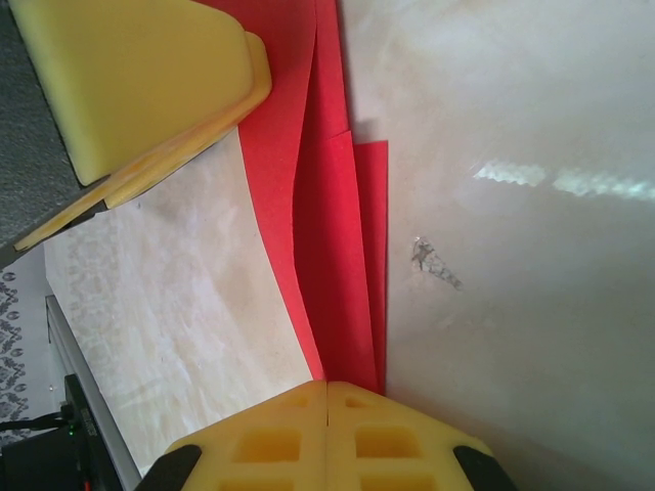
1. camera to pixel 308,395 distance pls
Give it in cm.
8.2 centimetres
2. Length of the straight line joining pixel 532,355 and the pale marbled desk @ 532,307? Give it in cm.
0.8 centimetres
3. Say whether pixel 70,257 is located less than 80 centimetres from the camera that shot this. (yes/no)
Yes
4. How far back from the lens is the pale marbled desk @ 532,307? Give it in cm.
6.1 centimetres
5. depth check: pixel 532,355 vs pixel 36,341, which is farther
Pixel 36,341
